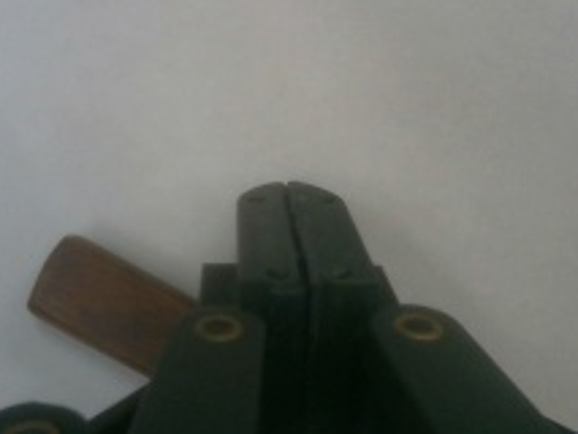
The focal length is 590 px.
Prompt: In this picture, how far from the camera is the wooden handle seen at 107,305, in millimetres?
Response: 91 millimetres

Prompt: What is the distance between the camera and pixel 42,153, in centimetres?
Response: 11.9 centimetres

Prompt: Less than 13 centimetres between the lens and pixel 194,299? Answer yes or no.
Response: Yes

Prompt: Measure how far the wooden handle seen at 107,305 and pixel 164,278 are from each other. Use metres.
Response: 0.019 metres

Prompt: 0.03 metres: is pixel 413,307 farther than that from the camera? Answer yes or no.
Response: Yes

